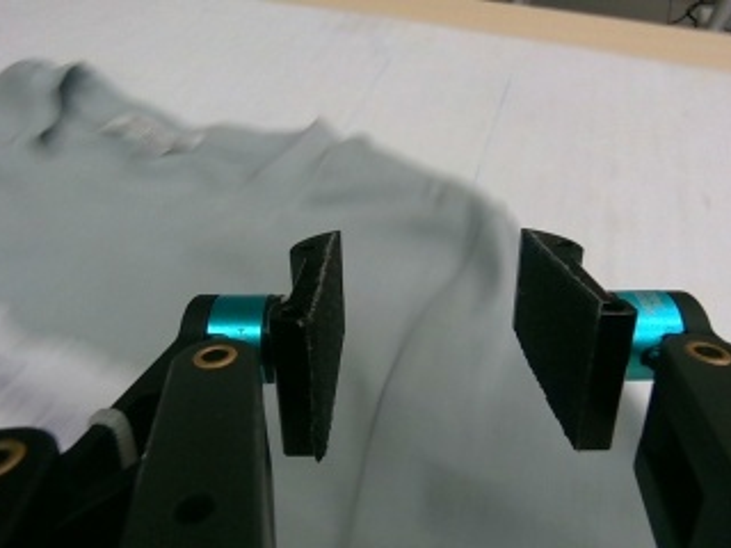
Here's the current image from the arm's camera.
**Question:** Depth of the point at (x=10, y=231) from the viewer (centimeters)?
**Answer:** 22.4 centimeters.

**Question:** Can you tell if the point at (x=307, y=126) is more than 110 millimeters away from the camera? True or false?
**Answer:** True.

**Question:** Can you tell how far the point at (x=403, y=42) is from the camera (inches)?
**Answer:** 11.9 inches.

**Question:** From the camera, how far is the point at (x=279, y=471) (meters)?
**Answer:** 0.155 meters.

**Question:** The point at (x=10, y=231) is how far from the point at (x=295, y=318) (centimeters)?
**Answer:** 20.8 centimeters.

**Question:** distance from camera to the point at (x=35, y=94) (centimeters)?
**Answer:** 29.1 centimeters.

